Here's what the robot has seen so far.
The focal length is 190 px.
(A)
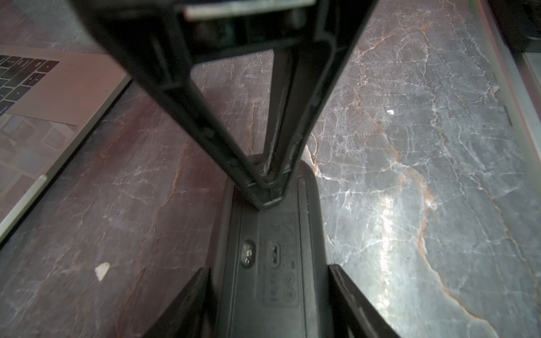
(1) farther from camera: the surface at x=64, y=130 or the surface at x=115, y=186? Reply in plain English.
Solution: The surface at x=64, y=130, it's more distant.
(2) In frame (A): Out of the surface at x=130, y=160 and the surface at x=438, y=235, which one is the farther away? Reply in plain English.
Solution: That would be the surface at x=130, y=160.
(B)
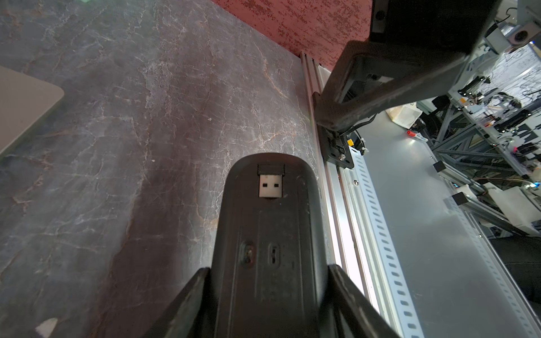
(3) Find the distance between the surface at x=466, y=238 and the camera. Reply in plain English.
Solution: It's 452 mm away.
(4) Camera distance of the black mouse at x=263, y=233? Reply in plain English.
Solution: The depth is 88 mm.
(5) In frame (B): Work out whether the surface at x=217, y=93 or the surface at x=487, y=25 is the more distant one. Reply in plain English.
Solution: The surface at x=217, y=93 is further.
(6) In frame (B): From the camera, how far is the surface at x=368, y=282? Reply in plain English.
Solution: 242 mm.
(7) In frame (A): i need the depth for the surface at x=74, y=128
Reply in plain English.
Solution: Depth: 161 mm.
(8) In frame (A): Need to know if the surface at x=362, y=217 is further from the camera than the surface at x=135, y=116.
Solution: no
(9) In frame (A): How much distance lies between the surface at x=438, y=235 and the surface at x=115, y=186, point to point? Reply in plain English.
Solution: About 205 mm.
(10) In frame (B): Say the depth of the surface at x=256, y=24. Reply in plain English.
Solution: About 538 mm from the camera.
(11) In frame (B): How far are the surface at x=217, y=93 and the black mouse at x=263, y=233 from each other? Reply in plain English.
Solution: roughly 261 mm
